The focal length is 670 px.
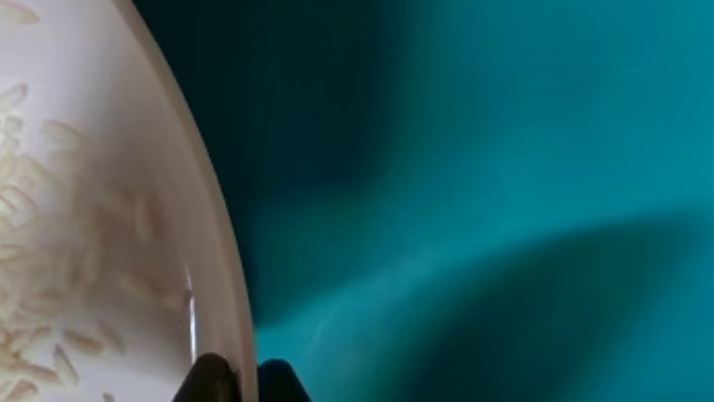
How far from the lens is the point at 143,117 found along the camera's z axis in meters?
0.089

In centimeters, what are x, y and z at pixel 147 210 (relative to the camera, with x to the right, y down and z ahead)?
(-2.9, 0.1, 9.2)

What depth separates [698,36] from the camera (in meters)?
0.096

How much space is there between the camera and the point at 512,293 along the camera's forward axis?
4.23 inches

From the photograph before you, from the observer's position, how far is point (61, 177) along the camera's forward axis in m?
0.087

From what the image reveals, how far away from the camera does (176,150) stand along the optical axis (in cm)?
9.2

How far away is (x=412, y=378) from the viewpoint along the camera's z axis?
0.370 feet

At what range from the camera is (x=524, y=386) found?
11.5 cm

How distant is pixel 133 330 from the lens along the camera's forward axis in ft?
0.313

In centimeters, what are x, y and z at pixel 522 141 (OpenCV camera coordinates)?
(2.3, -0.9, 10.0)

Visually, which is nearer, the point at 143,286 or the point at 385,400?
the point at 143,286

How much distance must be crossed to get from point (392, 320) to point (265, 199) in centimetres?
2.8

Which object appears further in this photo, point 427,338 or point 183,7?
point 427,338

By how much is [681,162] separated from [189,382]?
74 mm

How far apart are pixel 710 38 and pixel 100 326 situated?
93 mm

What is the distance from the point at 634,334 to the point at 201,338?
0.066 m

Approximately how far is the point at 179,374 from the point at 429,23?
0.203 feet

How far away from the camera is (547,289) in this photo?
10.7 centimetres

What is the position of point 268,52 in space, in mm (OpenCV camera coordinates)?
(-13, -21, 92)

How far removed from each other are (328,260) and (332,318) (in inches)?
0.40
